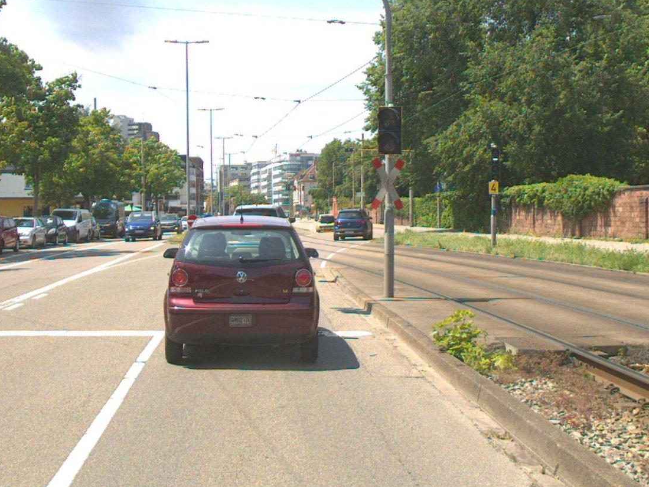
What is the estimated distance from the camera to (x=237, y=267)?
917 cm

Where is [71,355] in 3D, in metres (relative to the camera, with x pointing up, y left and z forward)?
(-1.16, 2.76, 10.30)

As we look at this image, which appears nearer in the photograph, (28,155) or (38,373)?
(38,373)

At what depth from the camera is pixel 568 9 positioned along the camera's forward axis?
55691 millimetres

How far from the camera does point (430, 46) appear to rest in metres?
58.0

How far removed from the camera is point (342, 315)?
567 inches

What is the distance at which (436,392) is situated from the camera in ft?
27.6

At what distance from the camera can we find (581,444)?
5.95 meters

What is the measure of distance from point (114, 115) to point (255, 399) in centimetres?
6814

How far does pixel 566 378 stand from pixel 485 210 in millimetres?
50818

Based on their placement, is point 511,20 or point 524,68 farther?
point 511,20

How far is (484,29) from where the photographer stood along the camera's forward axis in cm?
6397

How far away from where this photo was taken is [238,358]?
9902mm

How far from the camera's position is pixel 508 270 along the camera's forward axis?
23210 millimetres

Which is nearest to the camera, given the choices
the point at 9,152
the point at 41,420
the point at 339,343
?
the point at 41,420

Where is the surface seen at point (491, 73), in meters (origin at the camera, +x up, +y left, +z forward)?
(9.74, -10.02, 57.65)

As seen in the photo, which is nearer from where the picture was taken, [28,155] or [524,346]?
[524,346]

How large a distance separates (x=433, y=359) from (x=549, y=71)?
48.3 meters

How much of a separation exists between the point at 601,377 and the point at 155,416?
438 cm

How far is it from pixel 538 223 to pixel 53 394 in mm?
42609

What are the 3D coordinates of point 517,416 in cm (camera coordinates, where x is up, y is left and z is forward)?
(-120, -140, 709)

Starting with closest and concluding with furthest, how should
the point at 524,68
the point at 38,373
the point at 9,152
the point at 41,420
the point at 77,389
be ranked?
1. the point at 41,420
2. the point at 77,389
3. the point at 38,373
4. the point at 9,152
5. the point at 524,68

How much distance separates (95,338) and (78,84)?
48205 millimetres
